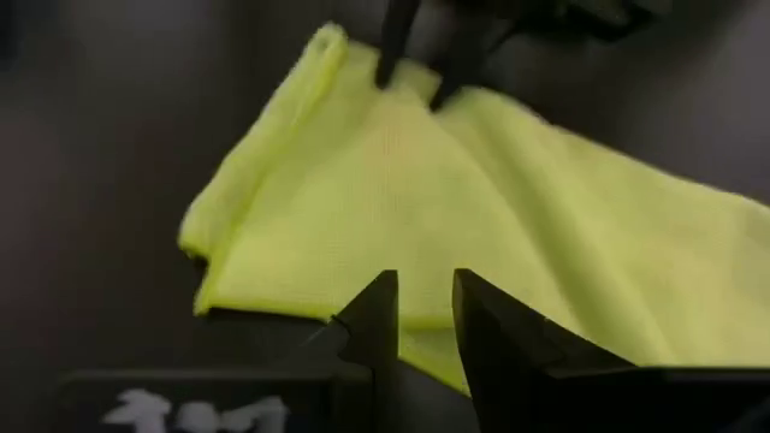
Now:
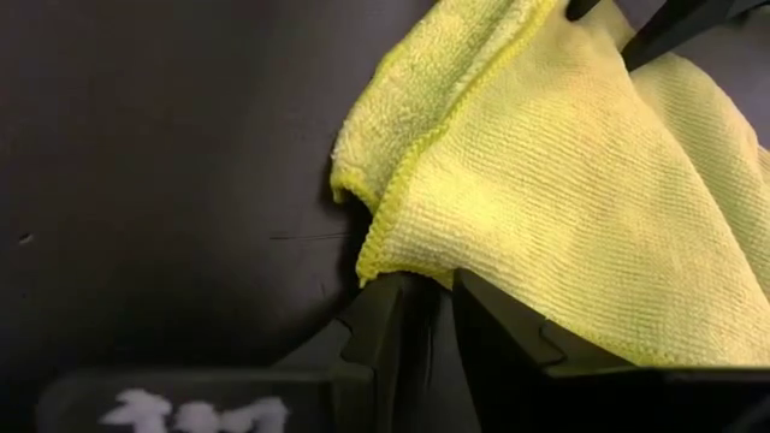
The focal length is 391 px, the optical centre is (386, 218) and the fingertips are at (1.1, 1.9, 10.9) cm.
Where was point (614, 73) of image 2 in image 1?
[420, 119]
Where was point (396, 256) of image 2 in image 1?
[224, 294]
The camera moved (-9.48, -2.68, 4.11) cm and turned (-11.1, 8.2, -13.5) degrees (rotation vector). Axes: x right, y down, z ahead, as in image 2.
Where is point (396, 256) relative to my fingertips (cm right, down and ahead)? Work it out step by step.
Match in image 1: (224, 294)
Lens distortion: small
Without the rotation = (224, 294) rotated by (11.1, -8.2, 13.5) degrees = (151, 172)
Parallax in x = 151 - 396 = -245 px
Pixels from centre = 151 - 386 = -235 px
Depth = (focal length * move right - pixels from centre * move ahead) / parallax = (391 * (-9.48) - (-235) * 4.11) / (-245) = (-3706.68 - (-965.85)) / (-245) = -2740.83 / (-245) = 11.2 cm
Right of the camera = (x - centre x) * depth / focal length = (396 - 386) * 11.2 / 391 = 0.3 cm
Down from the camera = (y - centre y) * depth / focal length = (256 - 218) * 11.2 / 391 = 1.1 cm
From the fingertips = (right, down, depth) - fingertips = (0.3, 1.1, 11.2) - (1.1, 1.9, 10.9) = (-0.8, -0.8, 0.3) cm
Is that point where the fingertips would close? maybe
